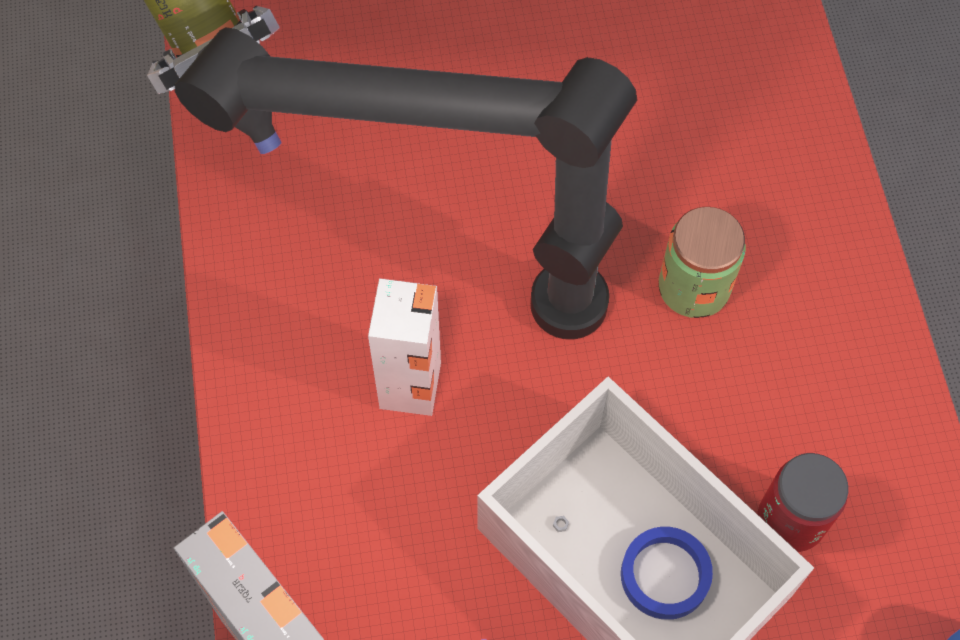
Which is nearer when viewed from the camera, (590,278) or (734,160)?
(590,278)

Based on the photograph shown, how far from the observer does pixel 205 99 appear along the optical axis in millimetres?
1442

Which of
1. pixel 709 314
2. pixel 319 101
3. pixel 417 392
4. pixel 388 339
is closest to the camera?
pixel 319 101

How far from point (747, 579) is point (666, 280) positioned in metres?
0.364

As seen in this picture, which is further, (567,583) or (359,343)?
(359,343)

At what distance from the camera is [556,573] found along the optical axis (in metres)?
1.502

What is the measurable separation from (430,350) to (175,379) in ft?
3.948

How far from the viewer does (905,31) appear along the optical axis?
3.002m

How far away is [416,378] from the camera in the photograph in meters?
1.608

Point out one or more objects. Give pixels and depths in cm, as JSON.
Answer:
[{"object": "box", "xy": [405, 346], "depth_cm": 153.3}]

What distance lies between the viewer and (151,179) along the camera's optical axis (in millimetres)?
2842

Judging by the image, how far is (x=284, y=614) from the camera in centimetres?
131.3

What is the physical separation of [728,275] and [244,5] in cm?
77.4

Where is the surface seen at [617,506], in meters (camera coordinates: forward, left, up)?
(1.655, -0.158, -0.214)

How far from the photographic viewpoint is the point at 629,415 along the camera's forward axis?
1597 mm

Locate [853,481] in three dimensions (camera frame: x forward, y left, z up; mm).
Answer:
(1673, -434, -188)

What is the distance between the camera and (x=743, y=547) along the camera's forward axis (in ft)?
5.236

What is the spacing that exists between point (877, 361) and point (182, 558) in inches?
34.37
